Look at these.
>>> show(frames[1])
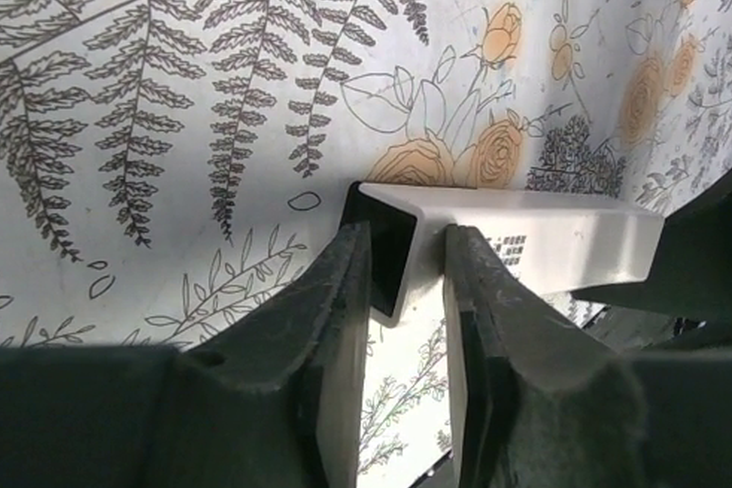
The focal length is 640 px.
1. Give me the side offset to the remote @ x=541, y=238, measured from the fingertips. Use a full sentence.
Lining my fingers up with the remote @ x=541, y=238 takes a sideways move of 3.6 centimeters right.
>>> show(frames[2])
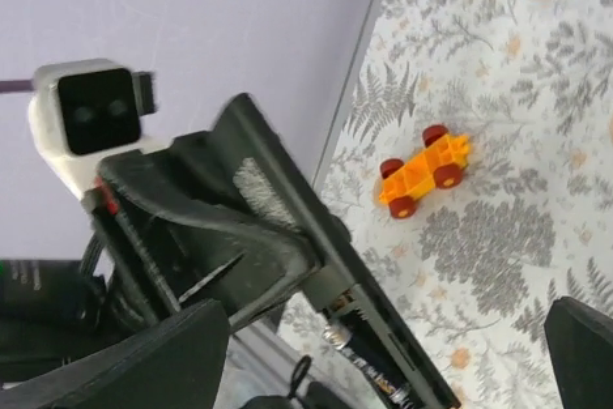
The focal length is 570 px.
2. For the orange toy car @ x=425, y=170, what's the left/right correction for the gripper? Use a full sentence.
The lateral offset of the orange toy car @ x=425, y=170 from the gripper fingertips is 3.6 centimeters right.
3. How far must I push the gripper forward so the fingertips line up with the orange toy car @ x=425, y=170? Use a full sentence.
The forward offset of the orange toy car @ x=425, y=170 from the gripper's fingertips along the tool axis is 33.6 centimeters.
